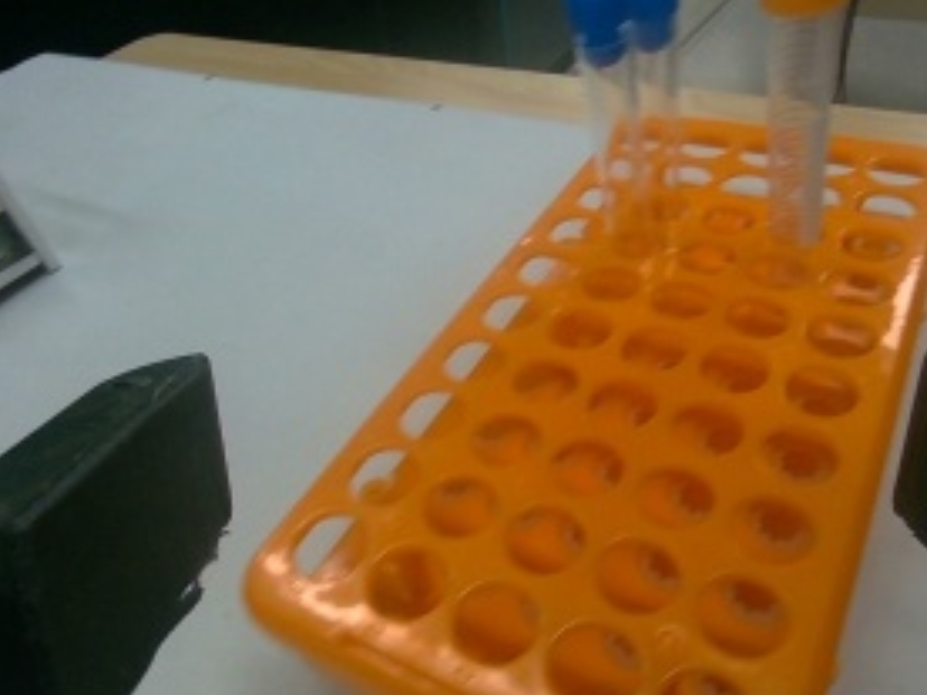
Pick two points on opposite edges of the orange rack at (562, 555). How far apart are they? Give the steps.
Physical size ≈ 12.2 cm
Edge pixels: (399, 385), (871, 504)
Size in pixels = √((871 - 399)² + (504 - 385)²) = 487 px
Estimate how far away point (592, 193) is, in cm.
28.0
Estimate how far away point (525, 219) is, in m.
0.34
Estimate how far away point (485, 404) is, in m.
0.20
